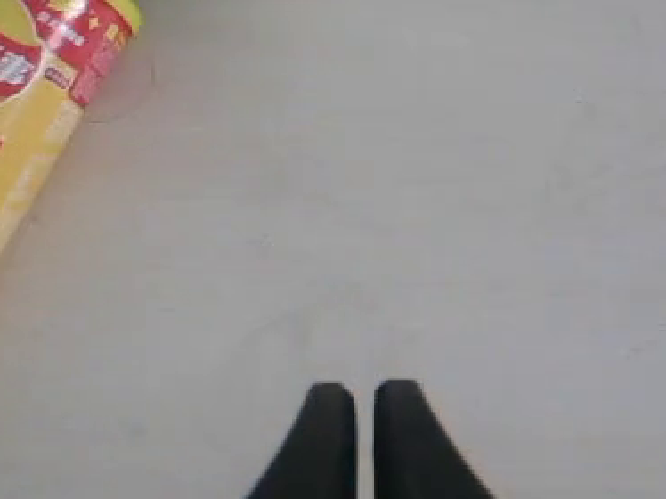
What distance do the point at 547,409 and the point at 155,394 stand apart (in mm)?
154

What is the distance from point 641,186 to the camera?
0.36 metres

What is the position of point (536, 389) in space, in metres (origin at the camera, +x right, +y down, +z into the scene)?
(0.081, 0.055, 0.348)

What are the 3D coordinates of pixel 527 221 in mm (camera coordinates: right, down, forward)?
(81, -11, 359)

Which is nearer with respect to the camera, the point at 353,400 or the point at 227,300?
the point at 353,400

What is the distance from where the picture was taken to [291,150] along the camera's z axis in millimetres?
368

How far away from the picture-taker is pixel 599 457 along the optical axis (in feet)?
1.12

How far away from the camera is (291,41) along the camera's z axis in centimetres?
37.6

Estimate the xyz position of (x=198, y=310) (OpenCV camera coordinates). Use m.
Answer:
(-0.054, 0.025, 0.357)

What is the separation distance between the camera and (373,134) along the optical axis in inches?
14.48

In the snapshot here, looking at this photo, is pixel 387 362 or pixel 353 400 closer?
pixel 353 400

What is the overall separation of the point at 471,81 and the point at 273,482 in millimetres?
304

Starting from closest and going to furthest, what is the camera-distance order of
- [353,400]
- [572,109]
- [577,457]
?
[353,400] → [577,457] → [572,109]

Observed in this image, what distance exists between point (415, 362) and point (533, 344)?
4.8 cm

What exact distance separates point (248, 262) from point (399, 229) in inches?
2.50

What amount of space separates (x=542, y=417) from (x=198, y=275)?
0.486 ft

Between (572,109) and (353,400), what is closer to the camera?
(353,400)

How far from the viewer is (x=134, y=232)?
0.36 metres

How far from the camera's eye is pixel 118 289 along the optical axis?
0.36 meters

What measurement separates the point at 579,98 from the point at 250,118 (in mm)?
140

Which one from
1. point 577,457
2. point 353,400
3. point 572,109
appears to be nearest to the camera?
point 353,400

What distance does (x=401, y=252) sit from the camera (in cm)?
35.9

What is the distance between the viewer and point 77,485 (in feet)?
1.14
